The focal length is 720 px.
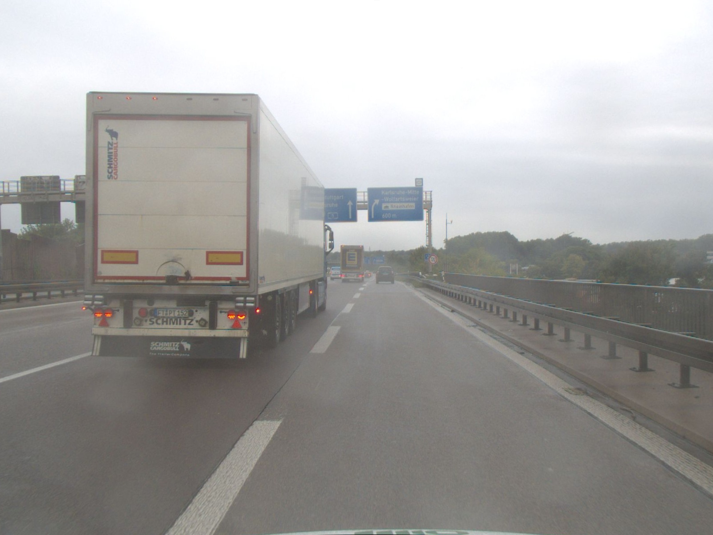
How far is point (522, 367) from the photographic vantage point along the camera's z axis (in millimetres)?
11227

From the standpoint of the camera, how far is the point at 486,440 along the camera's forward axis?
6486 millimetres

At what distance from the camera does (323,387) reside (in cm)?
949

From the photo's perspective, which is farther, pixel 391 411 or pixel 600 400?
pixel 600 400

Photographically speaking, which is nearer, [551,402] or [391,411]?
[391,411]

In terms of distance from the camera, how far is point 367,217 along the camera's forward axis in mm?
77389

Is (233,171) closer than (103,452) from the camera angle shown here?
No

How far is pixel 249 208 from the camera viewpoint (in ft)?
32.4

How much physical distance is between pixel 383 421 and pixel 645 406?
2802 millimetres

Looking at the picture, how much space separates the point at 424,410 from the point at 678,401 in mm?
2734

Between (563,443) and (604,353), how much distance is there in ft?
19.0

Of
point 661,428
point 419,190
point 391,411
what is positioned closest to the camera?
point 661,428

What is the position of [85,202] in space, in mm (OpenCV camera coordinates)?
(-24081, -5554, 64632)

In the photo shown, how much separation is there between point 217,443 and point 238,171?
431cm

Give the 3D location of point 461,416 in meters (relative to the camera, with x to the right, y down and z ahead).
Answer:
(1.10, 1.49, 7.55)

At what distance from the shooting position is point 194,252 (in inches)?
386

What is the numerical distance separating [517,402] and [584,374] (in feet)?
6.23

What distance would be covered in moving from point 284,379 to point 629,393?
4.44 m

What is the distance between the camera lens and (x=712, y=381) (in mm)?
8649

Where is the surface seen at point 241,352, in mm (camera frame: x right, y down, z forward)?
(-1551, 1096, 9752)

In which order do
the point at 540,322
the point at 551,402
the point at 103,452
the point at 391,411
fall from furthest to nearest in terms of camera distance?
the point at 540,322 → the point at 551,402 → the point at 391,411 → the point at 103,452

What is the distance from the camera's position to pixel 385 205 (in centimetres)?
7750

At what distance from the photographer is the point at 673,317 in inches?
436
